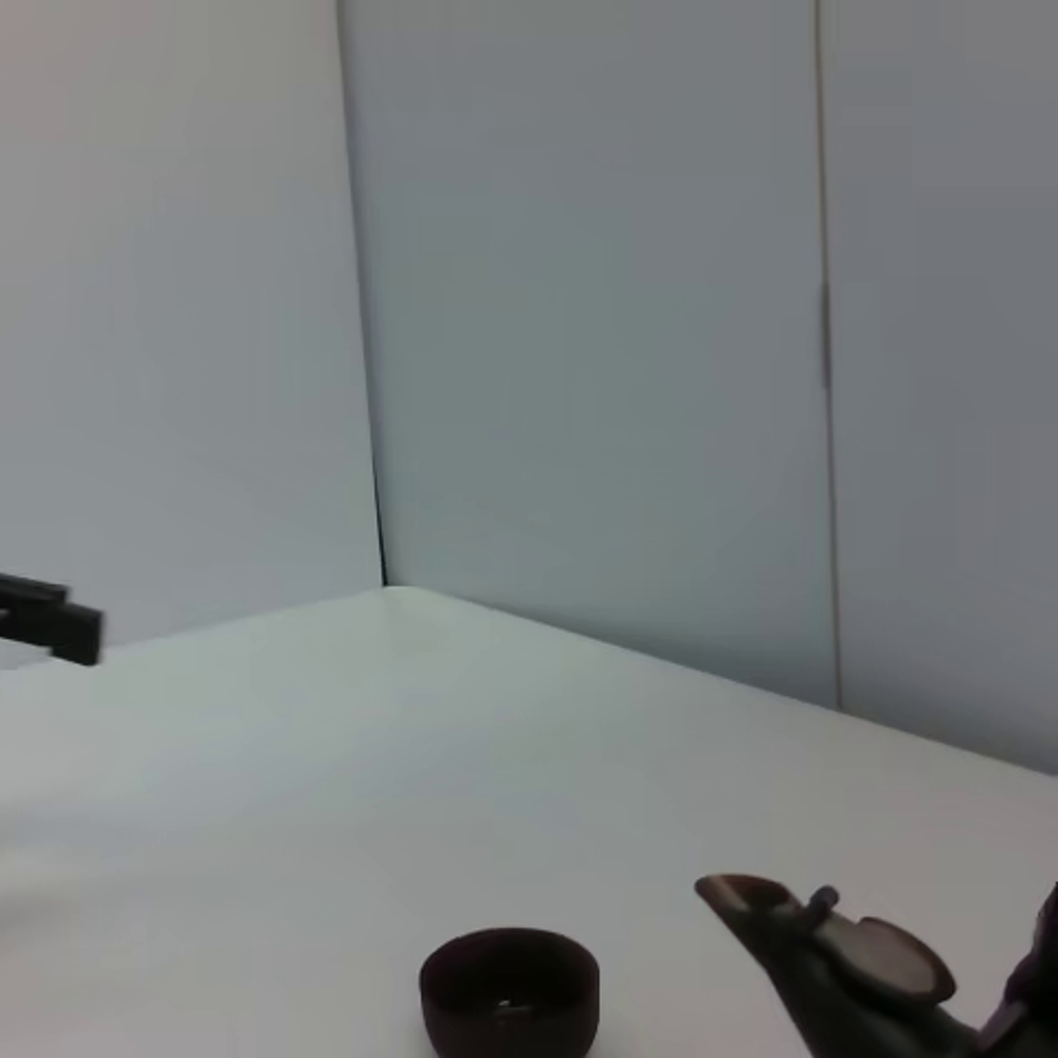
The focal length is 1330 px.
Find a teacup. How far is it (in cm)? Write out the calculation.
Pixel: (510, 992)
Opposite edges: (422, 992), (598, 992)
Size in pixels = 598 - 422 = 176 px
Real size ~ 4.9 cm
Distance from the camera = focal length * real size / size in pixels = 1330 * 4.9 / 176 = 37.0 cm
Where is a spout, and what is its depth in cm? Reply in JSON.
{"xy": [816, 942], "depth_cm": 27.0}
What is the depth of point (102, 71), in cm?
83.0
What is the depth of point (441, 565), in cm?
93.3
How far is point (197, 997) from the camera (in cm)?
43.4
